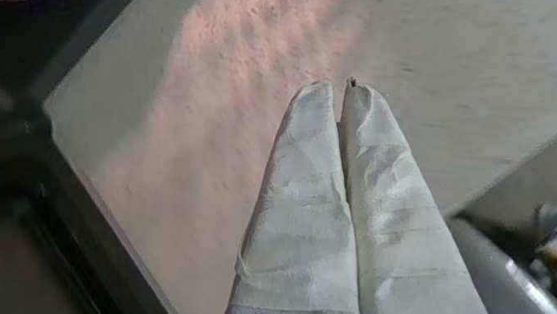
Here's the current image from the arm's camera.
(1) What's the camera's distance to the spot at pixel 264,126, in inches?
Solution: 15.1in
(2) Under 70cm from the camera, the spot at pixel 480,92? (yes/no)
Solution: yes
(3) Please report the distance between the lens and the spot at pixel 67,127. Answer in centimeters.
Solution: 42.6cm
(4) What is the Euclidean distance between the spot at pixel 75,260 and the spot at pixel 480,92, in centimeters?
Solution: 28.7cm
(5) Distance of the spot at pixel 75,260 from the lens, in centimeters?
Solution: 36.3cm
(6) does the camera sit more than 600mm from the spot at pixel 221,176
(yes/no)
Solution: no
